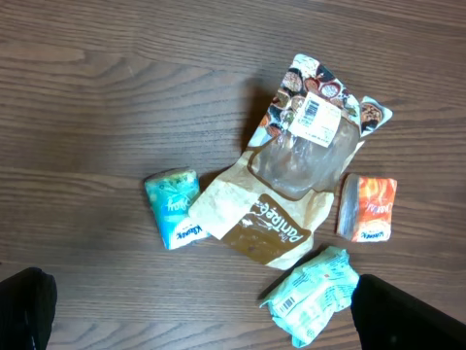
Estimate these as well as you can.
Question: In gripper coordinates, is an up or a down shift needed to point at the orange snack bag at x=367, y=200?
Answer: down

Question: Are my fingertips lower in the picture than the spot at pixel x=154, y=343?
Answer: no

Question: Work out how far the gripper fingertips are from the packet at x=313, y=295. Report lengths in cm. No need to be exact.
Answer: 31 centimetres

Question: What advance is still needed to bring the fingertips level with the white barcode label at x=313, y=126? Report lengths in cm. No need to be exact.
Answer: 22 centimetres

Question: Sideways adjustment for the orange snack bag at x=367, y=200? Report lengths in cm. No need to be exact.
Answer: 19 centimetres right

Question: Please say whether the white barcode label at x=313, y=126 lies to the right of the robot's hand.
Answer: yes

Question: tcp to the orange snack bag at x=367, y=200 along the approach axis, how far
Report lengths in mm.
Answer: 233 millimetres

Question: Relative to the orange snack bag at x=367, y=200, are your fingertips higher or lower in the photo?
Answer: lower

